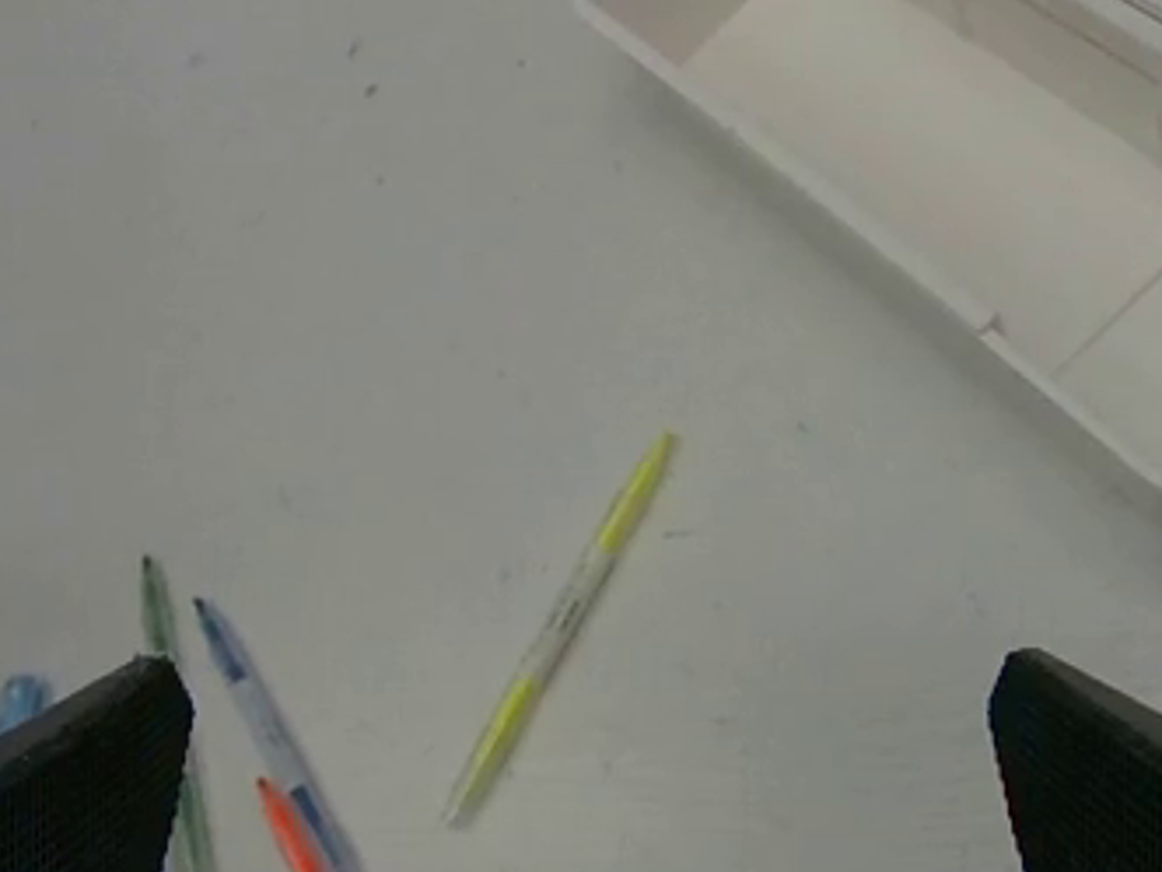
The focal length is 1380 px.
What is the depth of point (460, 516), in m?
0.483
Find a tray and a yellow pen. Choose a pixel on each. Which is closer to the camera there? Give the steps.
Tray: at (1100, 50), depth: about 39.6 cm
Yellow pen: at (561, 625), depth: about 44.6 cm
Depths: 39.6 < 44.6
Answer: tray
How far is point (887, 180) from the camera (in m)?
0.456
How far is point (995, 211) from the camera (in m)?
0.436
